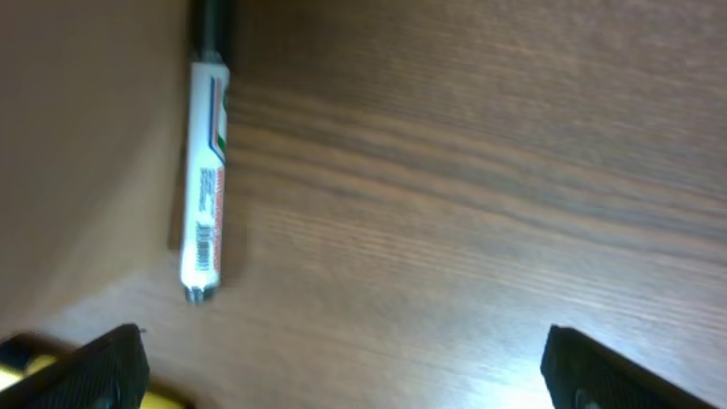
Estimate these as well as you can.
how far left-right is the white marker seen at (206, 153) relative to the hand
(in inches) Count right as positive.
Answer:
-2.4
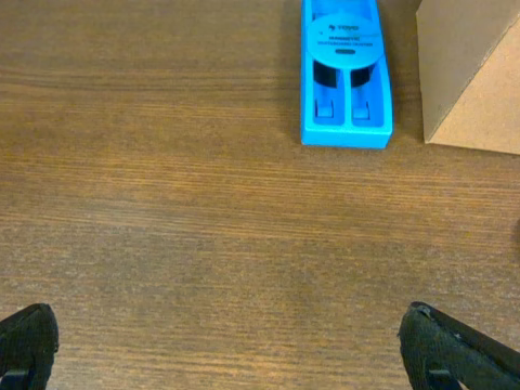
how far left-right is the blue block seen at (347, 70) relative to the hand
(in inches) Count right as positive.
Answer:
+2.9
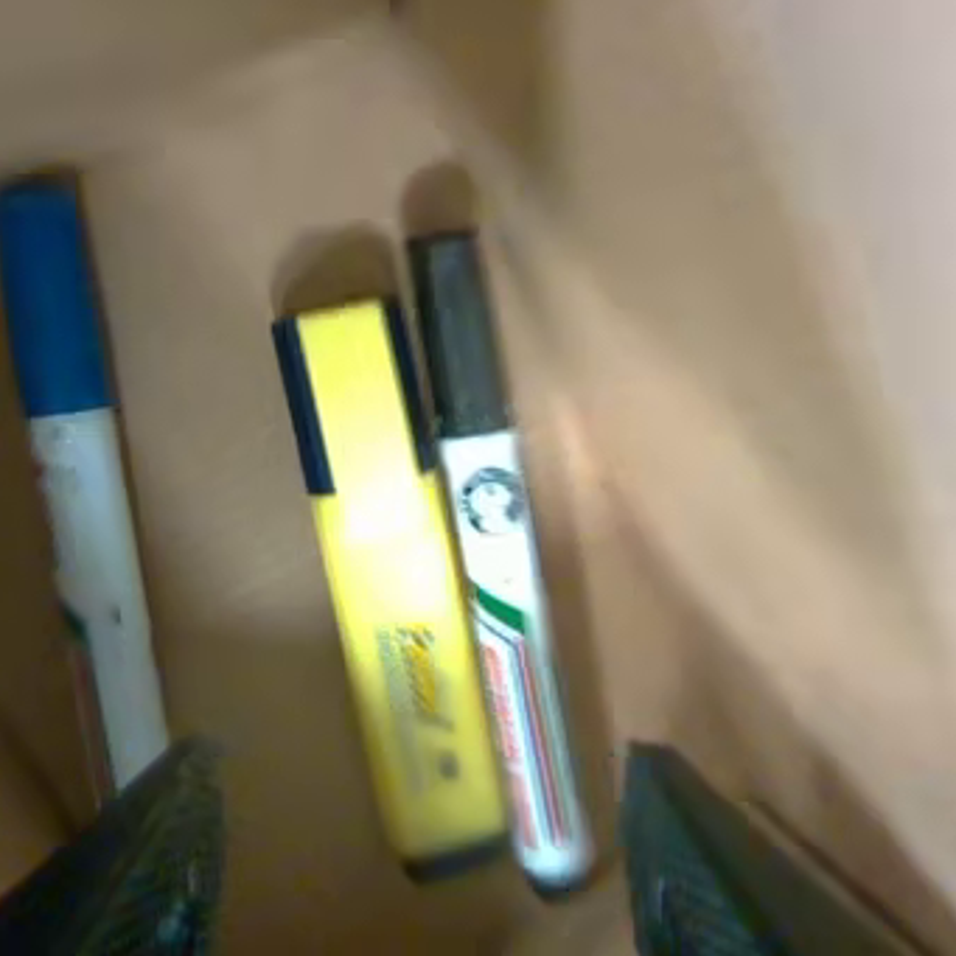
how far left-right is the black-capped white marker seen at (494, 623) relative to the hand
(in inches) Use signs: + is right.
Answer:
+0.5
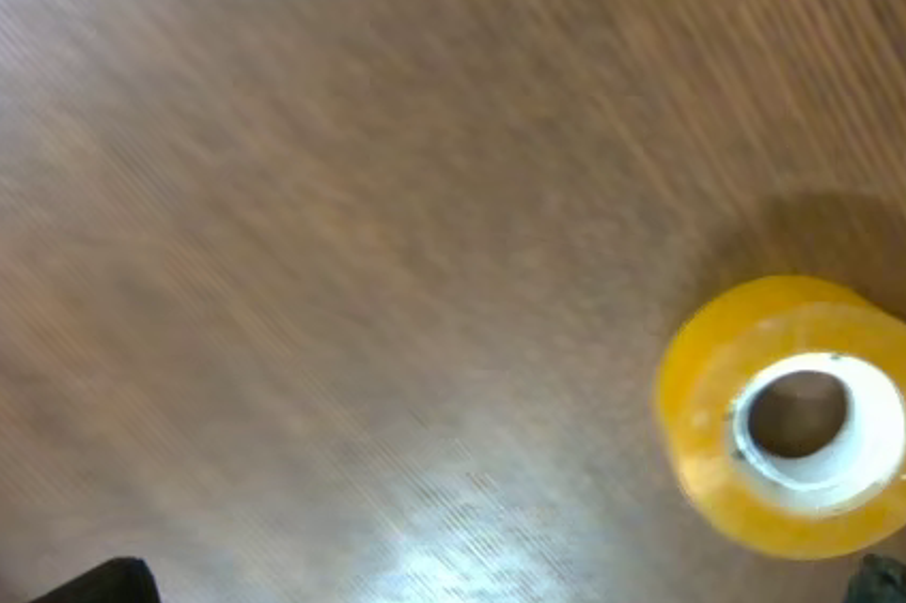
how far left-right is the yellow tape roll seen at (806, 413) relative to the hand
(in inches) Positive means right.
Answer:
+2.6
